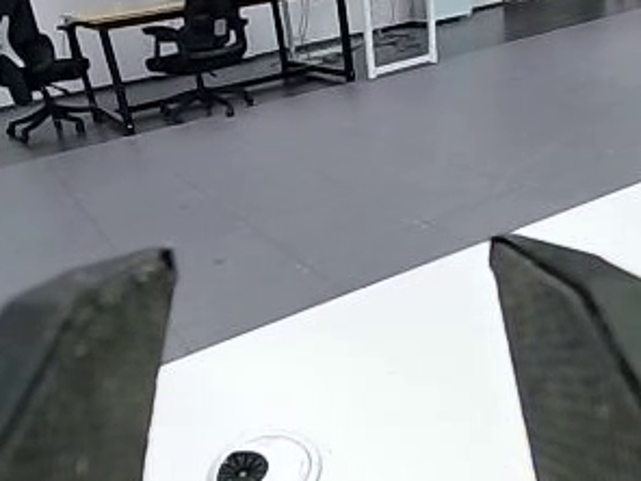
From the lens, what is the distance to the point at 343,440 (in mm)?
387

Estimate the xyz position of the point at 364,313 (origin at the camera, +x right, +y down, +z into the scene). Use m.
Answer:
(0.034, 0.055, 0.501)

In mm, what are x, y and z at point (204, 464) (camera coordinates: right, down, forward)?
(-67, 129, 374)

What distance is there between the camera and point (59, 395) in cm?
6.4

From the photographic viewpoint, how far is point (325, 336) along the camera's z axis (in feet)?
1.560

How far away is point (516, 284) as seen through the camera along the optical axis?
0.089 metres

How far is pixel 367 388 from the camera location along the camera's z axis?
0.427 m

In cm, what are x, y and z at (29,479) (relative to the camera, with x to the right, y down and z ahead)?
(-2.7, 2.2, 5.9)

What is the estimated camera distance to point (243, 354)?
46.3 cm

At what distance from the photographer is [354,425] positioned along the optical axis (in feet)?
1.305

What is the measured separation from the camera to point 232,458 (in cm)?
37.7

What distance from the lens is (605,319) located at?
69 millimetres
